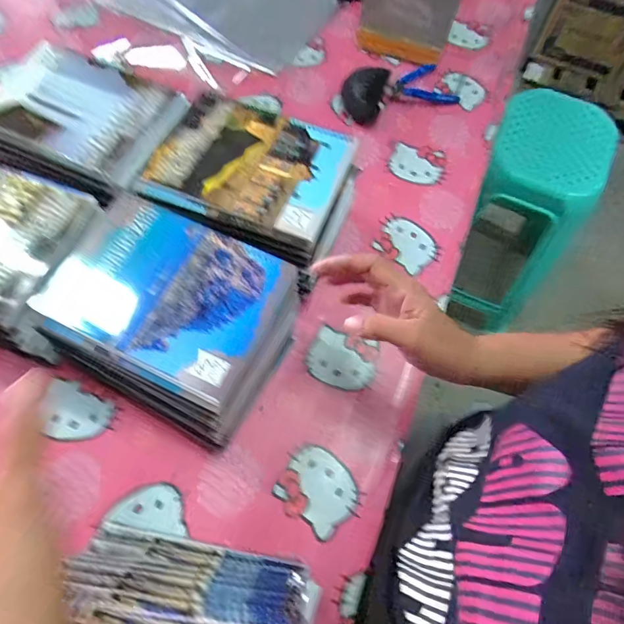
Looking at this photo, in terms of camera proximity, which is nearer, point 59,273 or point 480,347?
point 480,347

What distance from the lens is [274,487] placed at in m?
0.441

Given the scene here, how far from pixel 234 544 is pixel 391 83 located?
2.193 feet

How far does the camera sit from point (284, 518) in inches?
16.93

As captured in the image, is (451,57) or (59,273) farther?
(451,57)

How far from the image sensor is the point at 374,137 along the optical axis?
0.636 m

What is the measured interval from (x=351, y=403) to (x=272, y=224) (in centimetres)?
21.4

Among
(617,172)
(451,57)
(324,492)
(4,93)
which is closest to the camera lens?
(324,492)

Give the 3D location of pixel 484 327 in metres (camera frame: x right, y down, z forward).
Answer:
(0.565, 0.051, 1.419)

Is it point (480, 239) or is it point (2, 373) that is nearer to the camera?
point (2, 373)

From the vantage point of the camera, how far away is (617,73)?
5.539 feet

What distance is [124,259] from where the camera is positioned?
1.367 feet

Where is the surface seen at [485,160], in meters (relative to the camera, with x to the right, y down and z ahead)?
(0.256, -0.223, 0.640)

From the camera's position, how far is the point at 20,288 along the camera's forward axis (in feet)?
1.309

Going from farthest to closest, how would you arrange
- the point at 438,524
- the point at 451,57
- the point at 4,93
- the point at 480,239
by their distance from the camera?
1. the point at 480,239
2. the point at 451,57
3. the point at 4,93
4. the point at 438,524

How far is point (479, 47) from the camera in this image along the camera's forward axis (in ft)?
2.473

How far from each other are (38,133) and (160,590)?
47.9 centimetres

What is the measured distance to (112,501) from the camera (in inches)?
17.06

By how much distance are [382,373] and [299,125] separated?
0.971 feet

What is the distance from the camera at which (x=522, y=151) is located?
1028 mm

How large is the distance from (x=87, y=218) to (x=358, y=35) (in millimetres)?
568

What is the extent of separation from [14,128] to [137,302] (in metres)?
0.276

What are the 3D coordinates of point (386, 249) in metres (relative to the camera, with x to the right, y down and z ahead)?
(0.098, -0.083, 0.570)
